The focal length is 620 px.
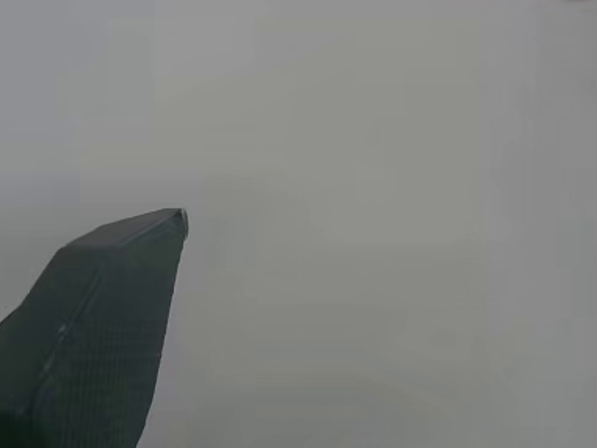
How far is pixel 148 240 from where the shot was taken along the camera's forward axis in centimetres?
8.7

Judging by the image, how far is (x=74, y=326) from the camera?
0.215 ft

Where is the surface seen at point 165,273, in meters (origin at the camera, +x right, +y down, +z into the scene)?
(-0.020, 0.007, 0.095)

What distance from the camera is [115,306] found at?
0.245ft

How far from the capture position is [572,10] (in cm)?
23.0

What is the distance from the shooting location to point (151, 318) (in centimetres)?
8.8

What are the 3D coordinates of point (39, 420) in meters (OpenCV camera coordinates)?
(-0.024, 0.018, 0.060)

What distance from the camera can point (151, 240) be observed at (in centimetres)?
8.9

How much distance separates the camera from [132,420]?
0.080 meters

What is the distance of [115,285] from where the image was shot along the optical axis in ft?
0.245

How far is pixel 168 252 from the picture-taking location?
0.096m
